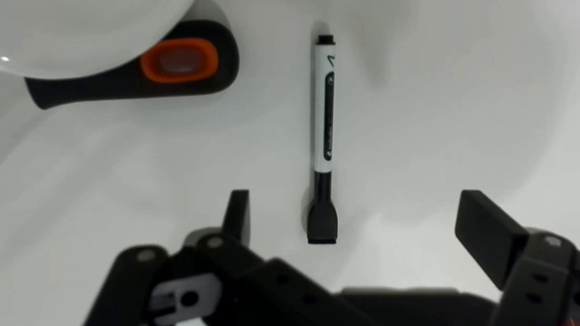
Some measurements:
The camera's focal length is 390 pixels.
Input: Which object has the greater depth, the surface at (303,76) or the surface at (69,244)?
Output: The surface at (69,244).
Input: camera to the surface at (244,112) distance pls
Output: 21.7 centimetres.
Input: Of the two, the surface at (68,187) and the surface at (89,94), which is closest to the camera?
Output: The surface at (89,94).
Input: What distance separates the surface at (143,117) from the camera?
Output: 21.8 centimetres.
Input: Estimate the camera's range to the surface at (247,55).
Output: 20.7 centimetres.
